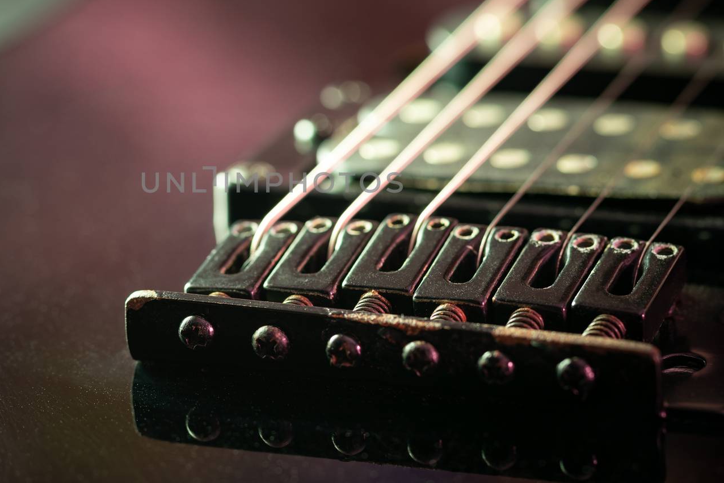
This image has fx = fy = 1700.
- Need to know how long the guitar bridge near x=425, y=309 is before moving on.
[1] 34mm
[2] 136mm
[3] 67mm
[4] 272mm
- 3
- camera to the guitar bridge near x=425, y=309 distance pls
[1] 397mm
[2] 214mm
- 2
